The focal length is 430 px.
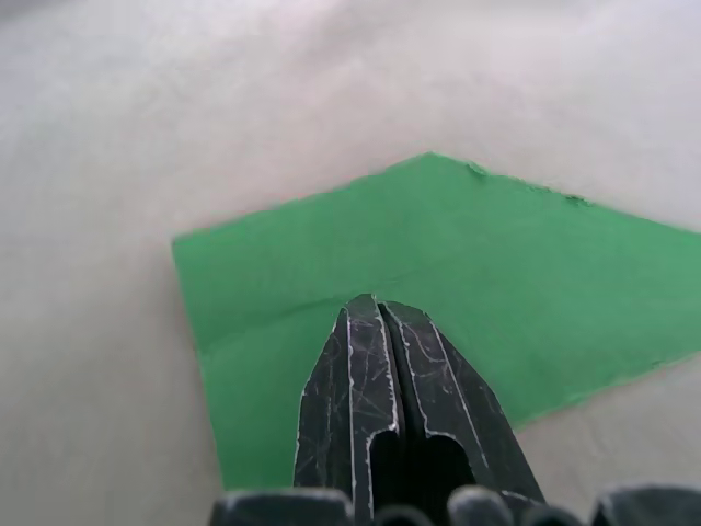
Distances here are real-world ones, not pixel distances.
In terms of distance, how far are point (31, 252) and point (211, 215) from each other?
0.158ft

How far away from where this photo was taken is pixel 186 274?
0.108m

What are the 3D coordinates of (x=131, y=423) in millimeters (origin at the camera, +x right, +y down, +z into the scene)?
(-46, 34, 90)

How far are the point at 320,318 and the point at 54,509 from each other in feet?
0.211

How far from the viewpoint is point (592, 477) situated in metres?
0.077

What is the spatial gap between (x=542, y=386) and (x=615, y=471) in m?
0.019

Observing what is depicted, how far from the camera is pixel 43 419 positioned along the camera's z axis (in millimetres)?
91

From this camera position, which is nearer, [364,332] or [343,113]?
[364,332]

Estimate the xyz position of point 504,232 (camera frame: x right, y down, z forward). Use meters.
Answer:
(0.038, -0.007, 0.106)

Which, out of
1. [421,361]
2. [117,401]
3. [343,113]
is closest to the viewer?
[421,361]

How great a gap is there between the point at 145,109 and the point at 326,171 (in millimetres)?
62

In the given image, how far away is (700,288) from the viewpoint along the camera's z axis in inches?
3.68

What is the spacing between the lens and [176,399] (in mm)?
91

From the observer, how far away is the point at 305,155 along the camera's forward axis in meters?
0.119

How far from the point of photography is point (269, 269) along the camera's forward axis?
10.9 centimetres

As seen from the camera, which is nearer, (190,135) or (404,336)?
(404,336)

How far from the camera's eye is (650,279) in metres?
0.096

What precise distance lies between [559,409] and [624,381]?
0.015 m

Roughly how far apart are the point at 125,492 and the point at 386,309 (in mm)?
63

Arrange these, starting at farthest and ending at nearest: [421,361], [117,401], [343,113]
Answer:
1. [343,113]
2. [117,401]
3. [421,361]

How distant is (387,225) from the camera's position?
0.111m

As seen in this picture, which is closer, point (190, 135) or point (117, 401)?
point (117, 401)

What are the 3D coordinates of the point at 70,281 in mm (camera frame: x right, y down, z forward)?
(-70, 5, 107)
